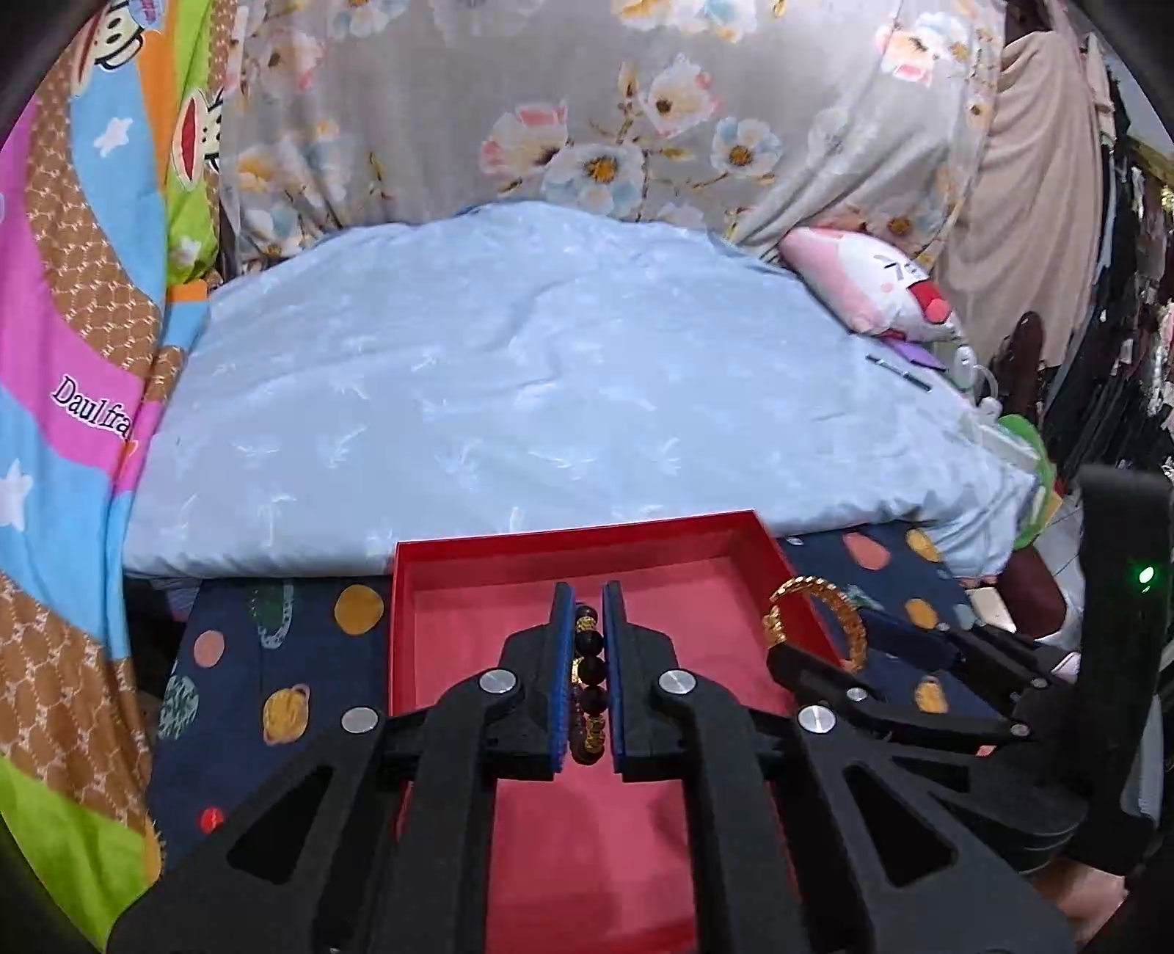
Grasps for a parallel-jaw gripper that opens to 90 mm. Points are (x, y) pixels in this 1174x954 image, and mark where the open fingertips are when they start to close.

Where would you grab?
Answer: [[580, 520], [611, 561]]

